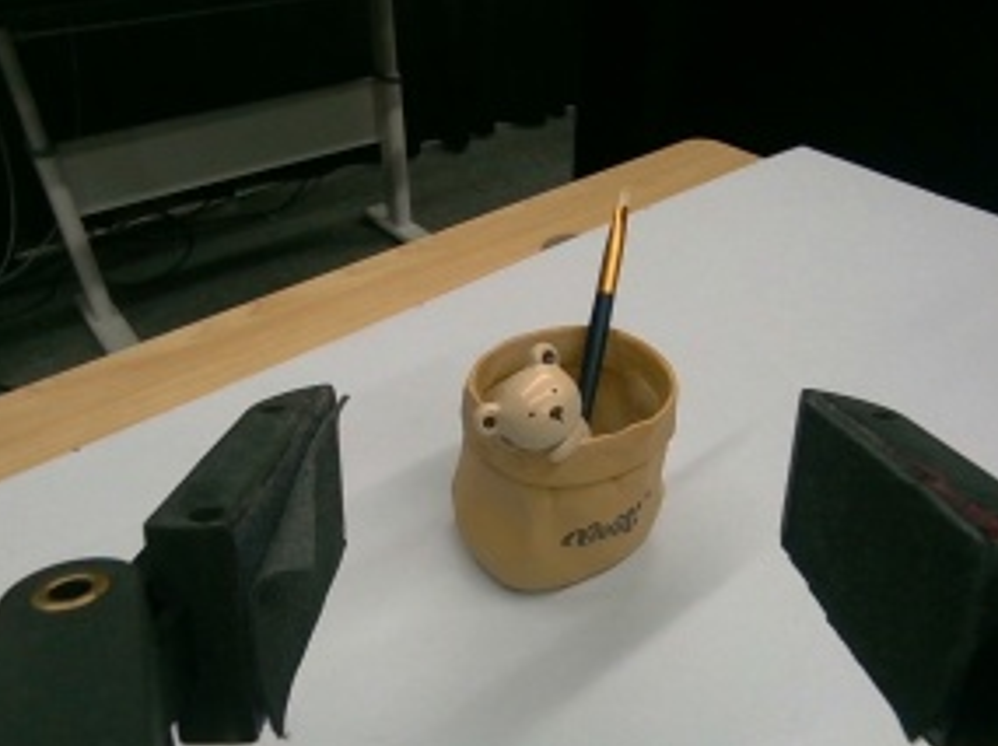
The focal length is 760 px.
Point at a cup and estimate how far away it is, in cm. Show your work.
Position in the image: (555, 502)
Edge pixels: (463, 448), (658, 470)
Apparent size = √((658 - 463)² + (470 - 448)²) = 196 px
Physical size ≈ 7.2 cm
Depth = focal length × physical size / apparent size = 760 × 7.2 / 196 = 27.9 cm
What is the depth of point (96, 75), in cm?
161.8
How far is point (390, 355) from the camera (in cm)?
42.1
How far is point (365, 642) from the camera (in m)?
0.28
